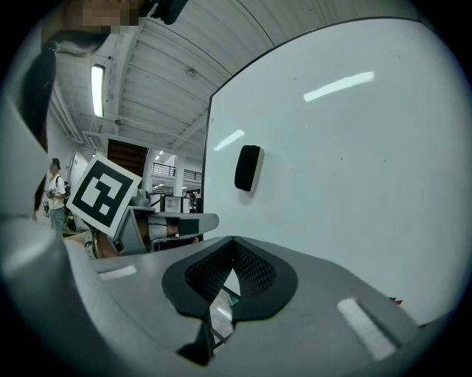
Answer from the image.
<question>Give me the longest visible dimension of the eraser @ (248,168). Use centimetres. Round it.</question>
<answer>~10 cm.</answer>
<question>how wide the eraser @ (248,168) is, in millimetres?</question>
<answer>~59 mm.</answer>
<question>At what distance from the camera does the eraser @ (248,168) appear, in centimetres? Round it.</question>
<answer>~24 cm.</answer>
